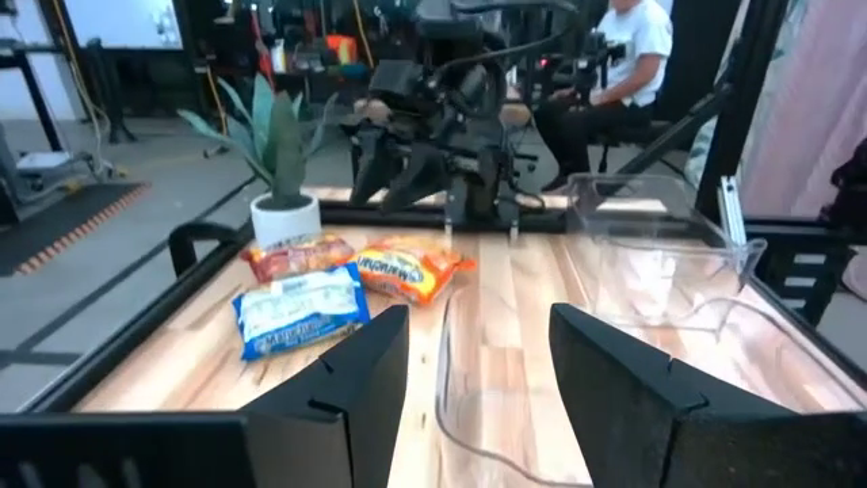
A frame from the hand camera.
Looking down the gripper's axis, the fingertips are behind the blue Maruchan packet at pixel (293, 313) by 32.4 cm.
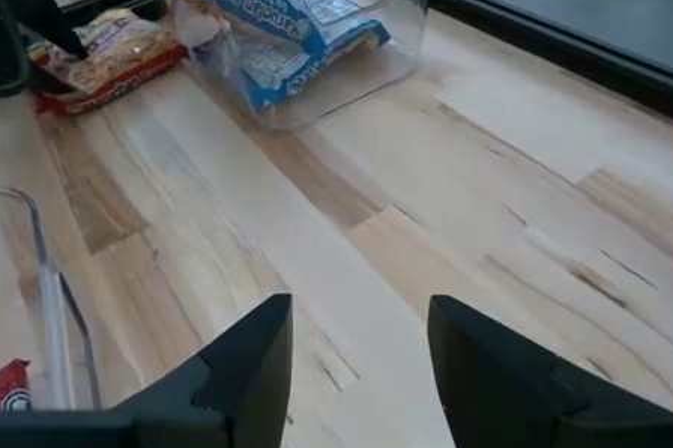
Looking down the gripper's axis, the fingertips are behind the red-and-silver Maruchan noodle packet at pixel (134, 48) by 34.4 cm.
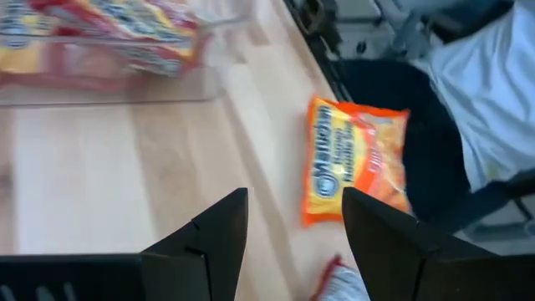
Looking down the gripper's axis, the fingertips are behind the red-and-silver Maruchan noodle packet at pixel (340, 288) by 7.4 cm.
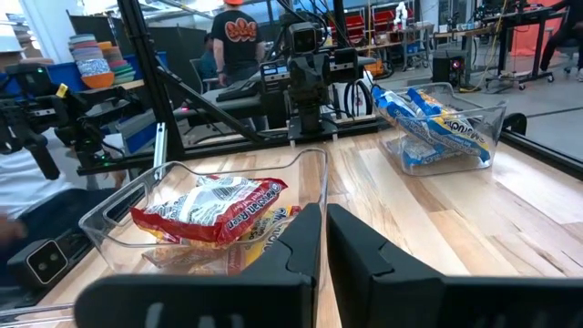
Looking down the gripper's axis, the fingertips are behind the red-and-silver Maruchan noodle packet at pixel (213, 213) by 13.5 cm.
